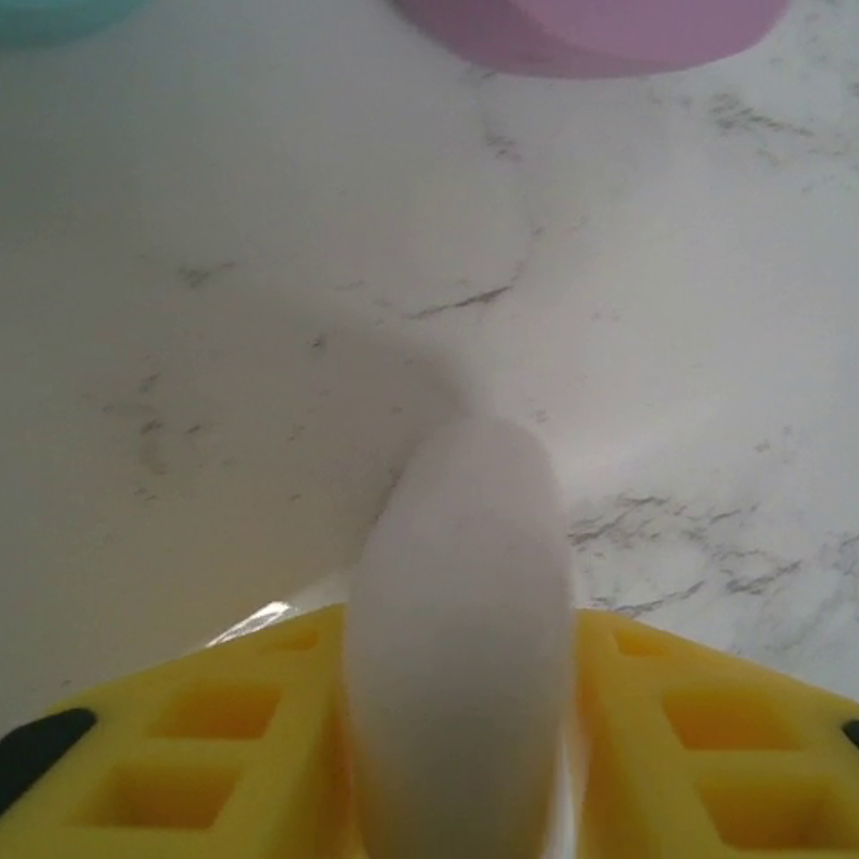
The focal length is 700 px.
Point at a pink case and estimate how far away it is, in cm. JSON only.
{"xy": [525, 36], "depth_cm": 8.4}
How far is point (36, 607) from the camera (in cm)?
8.4
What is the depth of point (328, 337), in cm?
9.7
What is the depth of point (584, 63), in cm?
9.3
